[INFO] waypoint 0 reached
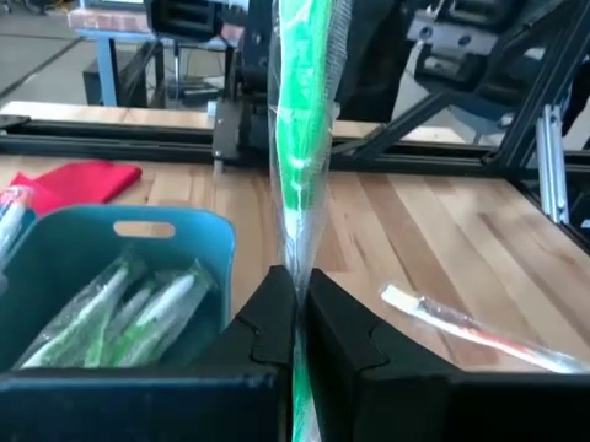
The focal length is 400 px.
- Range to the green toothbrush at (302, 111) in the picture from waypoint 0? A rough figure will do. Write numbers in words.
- Nine centimetres.
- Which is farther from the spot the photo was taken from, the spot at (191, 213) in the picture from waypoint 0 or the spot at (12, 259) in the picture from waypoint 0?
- The spot at (191, 213) in the picture from waypoint 0.
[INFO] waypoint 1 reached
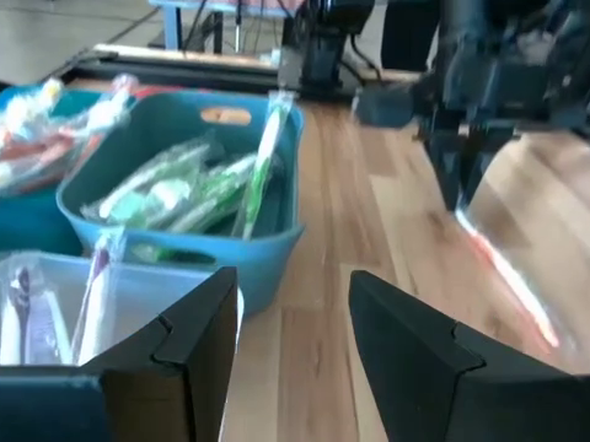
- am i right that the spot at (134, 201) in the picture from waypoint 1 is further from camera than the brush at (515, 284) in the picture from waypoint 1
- No.
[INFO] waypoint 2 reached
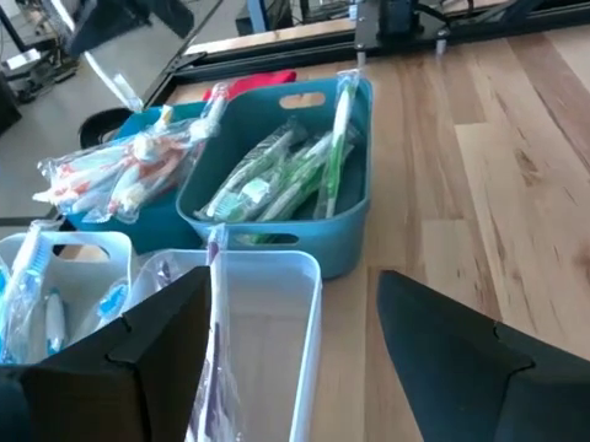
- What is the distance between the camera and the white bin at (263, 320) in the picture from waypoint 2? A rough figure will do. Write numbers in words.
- Thirty-one centimetres.
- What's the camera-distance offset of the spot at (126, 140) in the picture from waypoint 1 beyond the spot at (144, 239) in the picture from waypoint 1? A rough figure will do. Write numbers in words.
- Eleven centimetres.
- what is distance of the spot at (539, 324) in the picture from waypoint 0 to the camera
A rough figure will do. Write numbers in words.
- Thirty-seven centimetres.
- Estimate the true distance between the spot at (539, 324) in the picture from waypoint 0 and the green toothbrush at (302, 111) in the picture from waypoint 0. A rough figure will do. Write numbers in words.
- Thirty-seven centimetres.
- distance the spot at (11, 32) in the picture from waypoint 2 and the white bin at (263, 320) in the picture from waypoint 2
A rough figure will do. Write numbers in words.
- Four hundred fifty-nine centimetres.
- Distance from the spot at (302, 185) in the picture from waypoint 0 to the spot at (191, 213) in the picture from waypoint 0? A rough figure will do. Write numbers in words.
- Twenty-two centimetres.
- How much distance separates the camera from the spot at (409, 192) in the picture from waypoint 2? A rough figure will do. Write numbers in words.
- Thirty-nine centimetres.
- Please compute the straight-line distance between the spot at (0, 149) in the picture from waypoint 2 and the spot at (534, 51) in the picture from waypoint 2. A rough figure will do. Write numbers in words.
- Three hundred thirty-three centimetres.
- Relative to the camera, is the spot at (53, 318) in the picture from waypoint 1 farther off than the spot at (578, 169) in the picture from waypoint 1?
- No.
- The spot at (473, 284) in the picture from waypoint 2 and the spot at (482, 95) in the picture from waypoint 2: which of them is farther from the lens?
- The spot at (482, 95) in the picture from waypoint 2.
